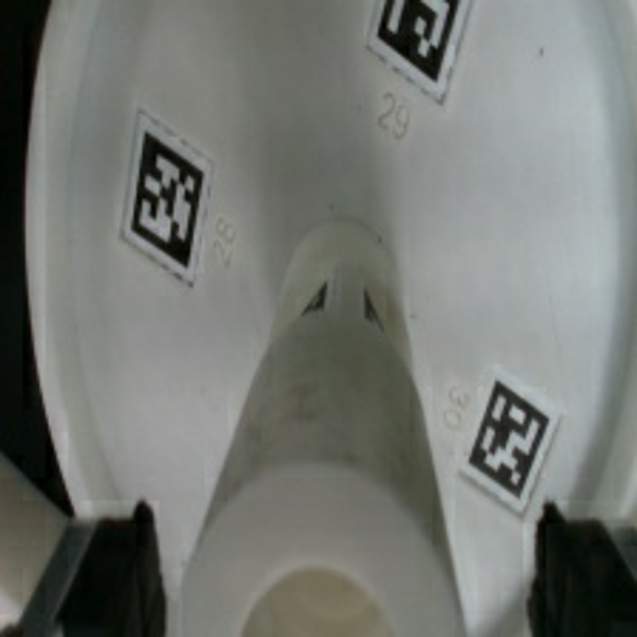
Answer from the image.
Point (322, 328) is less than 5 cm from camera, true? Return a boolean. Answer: False
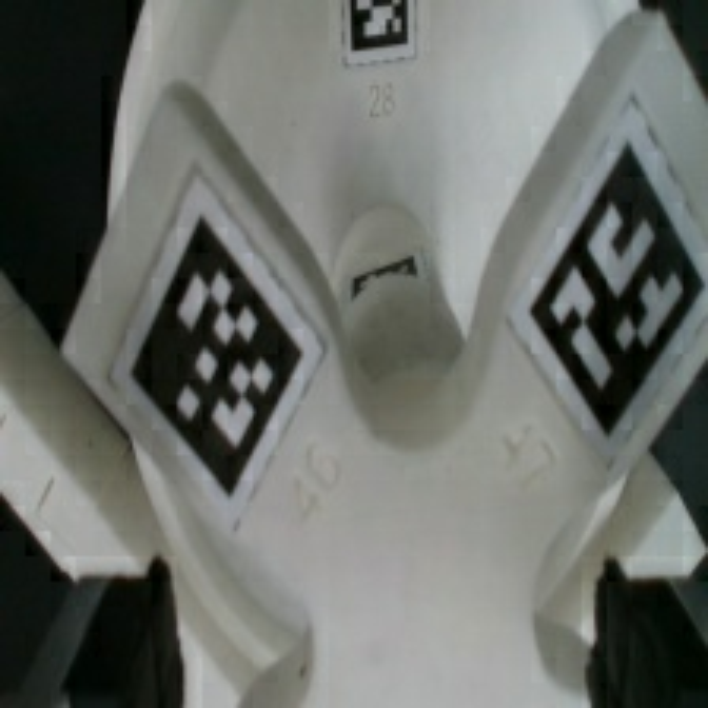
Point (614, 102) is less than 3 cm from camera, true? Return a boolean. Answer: False
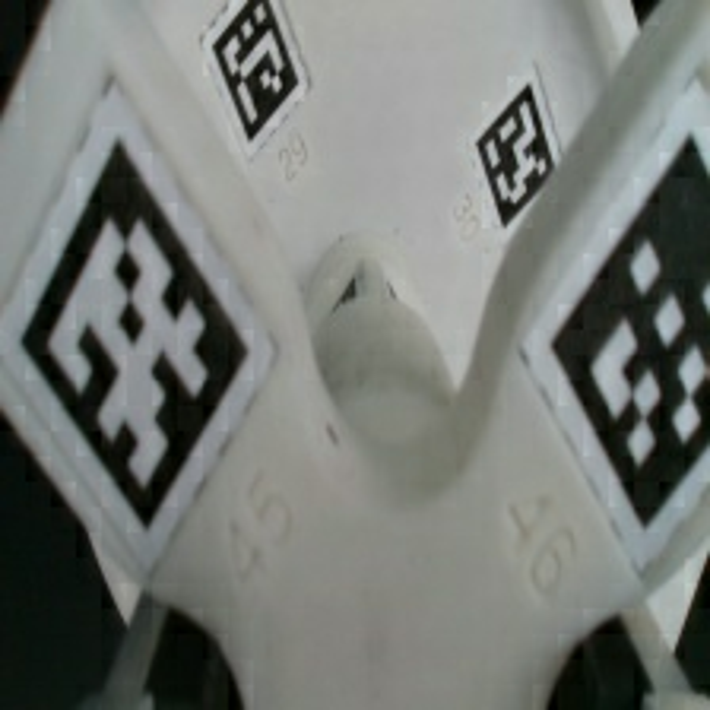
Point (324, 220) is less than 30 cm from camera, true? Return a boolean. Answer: True
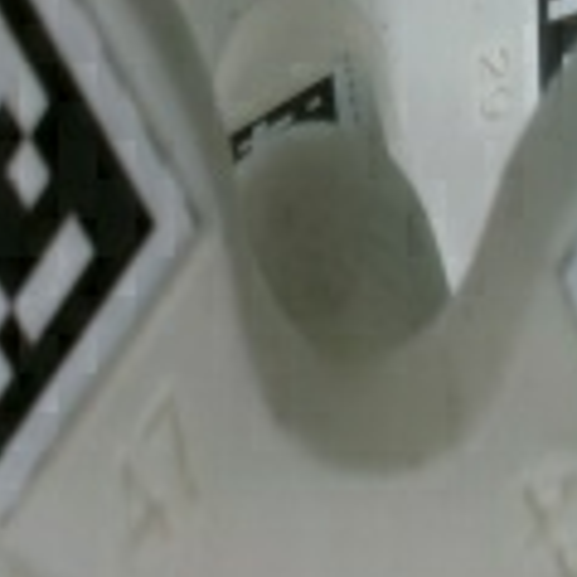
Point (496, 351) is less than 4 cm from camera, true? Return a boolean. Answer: False
